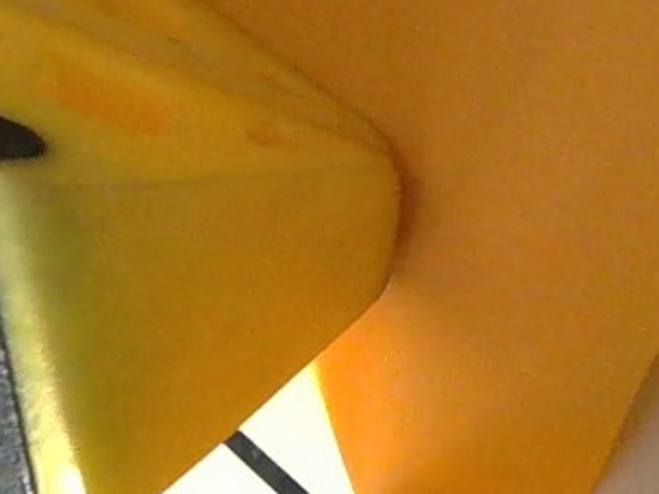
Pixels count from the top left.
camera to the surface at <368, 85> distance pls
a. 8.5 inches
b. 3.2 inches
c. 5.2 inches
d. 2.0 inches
b
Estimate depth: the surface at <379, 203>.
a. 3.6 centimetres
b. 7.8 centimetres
b
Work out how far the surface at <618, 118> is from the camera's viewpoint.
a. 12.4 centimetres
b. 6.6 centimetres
b
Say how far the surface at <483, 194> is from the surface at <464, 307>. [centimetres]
1.1 centimetres
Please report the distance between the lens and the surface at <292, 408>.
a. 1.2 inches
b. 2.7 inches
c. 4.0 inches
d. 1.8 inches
c
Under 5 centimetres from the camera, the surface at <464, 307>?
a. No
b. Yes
a
